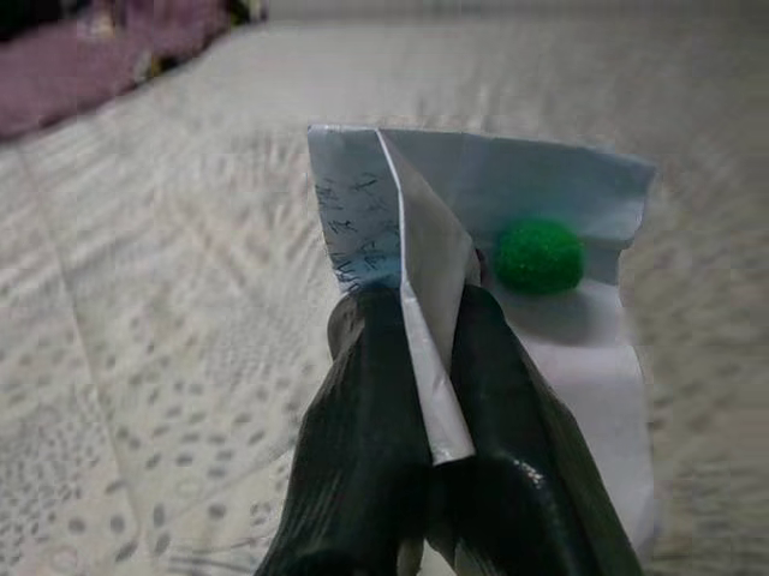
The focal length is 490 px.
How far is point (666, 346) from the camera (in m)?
0.25
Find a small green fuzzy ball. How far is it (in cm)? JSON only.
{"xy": [537, 258], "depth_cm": 10.9}
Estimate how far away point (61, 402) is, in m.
0.24
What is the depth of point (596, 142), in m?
0.47
